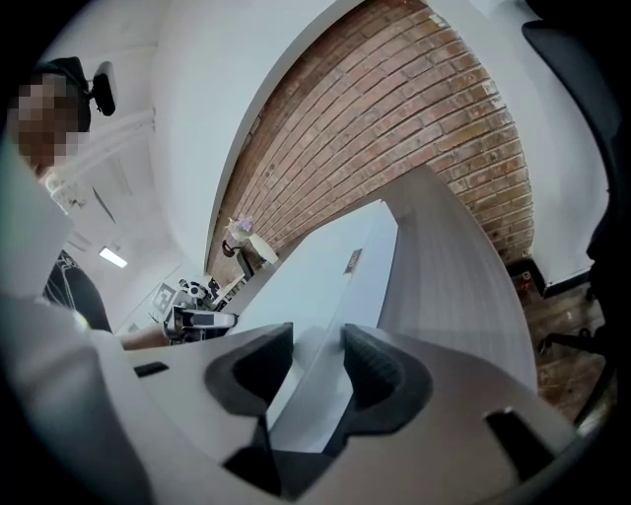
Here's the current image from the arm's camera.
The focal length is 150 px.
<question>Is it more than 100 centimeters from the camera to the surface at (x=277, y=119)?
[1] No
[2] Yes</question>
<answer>1</answer>
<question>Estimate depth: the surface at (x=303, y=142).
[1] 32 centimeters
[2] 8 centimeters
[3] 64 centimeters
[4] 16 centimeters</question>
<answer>3</answer>
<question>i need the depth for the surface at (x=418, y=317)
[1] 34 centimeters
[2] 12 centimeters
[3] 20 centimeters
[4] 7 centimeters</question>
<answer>2</answer>
